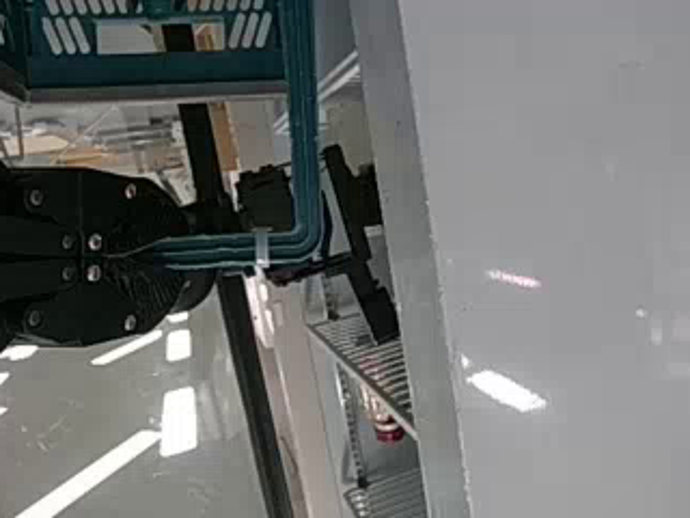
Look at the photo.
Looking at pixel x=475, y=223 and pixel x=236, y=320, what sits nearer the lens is pixel x=475, y=223.
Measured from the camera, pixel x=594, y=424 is 21 cm away.
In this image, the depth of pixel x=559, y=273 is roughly 20 cm.
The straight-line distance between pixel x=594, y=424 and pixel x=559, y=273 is 7 cm.
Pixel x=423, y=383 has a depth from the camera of 21 cm.
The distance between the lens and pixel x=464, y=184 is 18 cm.
